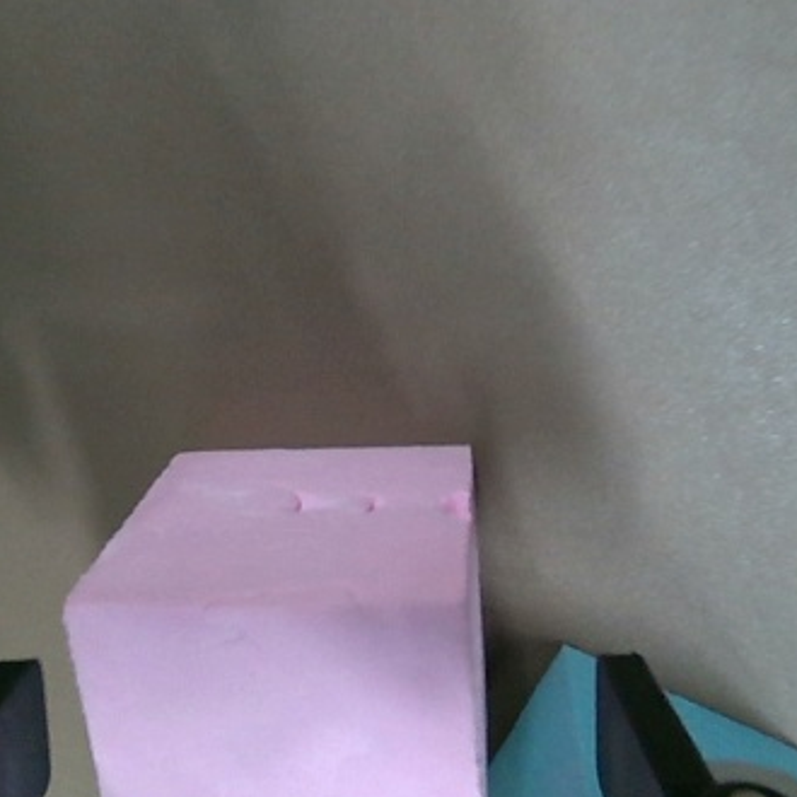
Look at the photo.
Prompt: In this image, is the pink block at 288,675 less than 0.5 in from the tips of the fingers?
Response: no

